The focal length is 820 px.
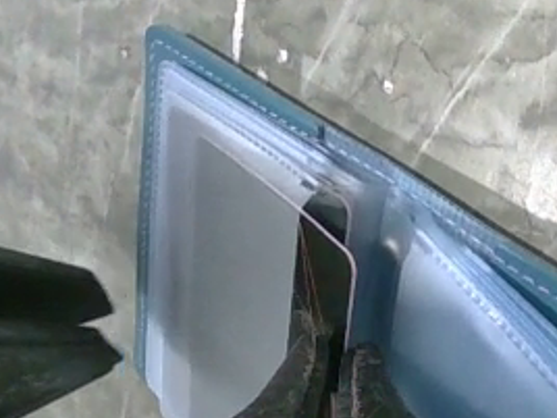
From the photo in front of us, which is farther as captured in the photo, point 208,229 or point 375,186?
point 208,229

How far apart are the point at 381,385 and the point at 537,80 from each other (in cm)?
5.2

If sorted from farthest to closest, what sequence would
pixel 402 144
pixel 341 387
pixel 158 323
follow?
pixel 158 323
pixel 402 144
pixel 341 387

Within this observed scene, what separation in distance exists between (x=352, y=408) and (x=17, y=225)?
0.211 m

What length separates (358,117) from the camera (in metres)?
0.154

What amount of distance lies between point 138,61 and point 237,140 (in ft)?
0.154

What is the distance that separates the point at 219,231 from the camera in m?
0.189

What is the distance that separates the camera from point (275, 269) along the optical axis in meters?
0.172

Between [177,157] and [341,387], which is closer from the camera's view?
[341,387]

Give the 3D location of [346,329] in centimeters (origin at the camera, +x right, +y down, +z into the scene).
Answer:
(1.2, 2.2, 14.8)

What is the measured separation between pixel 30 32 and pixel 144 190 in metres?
0.070

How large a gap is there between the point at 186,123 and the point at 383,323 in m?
0.072

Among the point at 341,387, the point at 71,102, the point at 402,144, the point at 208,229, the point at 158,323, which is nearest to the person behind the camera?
the point at 341,387

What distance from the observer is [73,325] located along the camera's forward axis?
0.633 ft

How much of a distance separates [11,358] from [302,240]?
73mm

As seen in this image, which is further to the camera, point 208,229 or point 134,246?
point 134,246

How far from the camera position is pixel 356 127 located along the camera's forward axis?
15.5cm

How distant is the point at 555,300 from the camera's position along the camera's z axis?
4.85 inches

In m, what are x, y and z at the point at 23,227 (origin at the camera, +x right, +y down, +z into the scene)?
(-0.086, 0.007, 0.289)

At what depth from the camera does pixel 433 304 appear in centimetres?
14.0

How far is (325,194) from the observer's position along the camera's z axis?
152 mm

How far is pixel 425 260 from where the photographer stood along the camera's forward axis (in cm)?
14.0

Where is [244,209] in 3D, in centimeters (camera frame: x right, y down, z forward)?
(-0.7, 0.0, 17.8)
